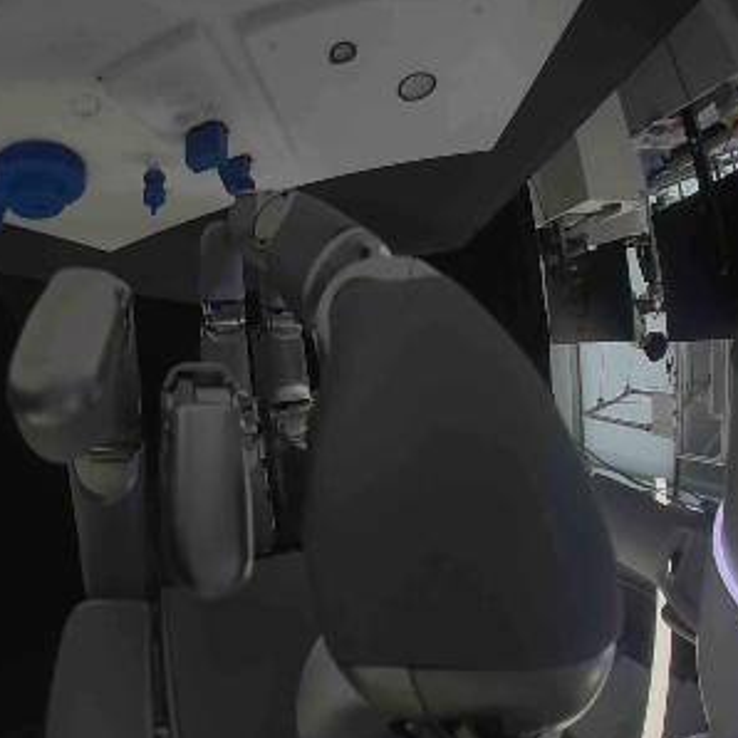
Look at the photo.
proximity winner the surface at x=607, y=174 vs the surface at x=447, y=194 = the surface at x=447, y=194
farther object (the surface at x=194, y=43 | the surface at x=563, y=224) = the surface at x=563, y=224
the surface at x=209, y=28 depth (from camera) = 95 mm
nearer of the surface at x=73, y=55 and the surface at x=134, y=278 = the surface at x=73, y=55
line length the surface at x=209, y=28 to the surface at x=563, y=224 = 2049 mm
